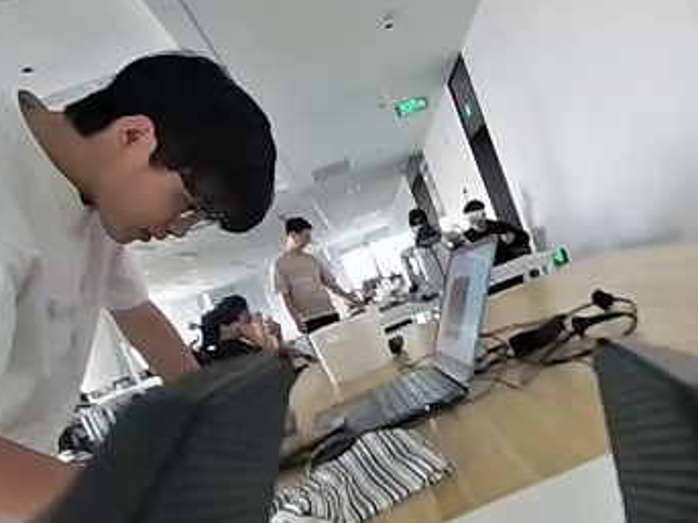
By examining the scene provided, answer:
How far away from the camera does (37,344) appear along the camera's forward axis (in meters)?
0.755

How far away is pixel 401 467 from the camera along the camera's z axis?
659 mm

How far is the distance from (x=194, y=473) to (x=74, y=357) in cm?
85.5

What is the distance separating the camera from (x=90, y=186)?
83.6 centimetres

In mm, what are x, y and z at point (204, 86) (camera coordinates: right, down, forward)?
(-183, -221, 847)

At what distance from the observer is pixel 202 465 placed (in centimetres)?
6.9

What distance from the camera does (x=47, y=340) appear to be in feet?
2.543

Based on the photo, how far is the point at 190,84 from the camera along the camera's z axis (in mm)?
844

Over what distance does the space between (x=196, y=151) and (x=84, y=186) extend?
149 millimetres

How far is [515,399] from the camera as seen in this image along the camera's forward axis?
82.0 cm

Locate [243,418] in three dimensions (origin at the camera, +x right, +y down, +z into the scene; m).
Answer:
(-0.014, 0.021, 0.081)

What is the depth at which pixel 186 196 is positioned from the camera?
33.46 inches

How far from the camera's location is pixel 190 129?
83.1cm

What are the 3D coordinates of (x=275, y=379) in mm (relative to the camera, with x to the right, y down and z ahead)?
(-11, 18, 94)

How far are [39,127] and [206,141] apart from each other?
20.1 cm
